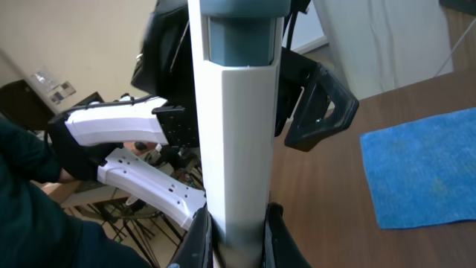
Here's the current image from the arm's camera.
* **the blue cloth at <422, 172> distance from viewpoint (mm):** 476
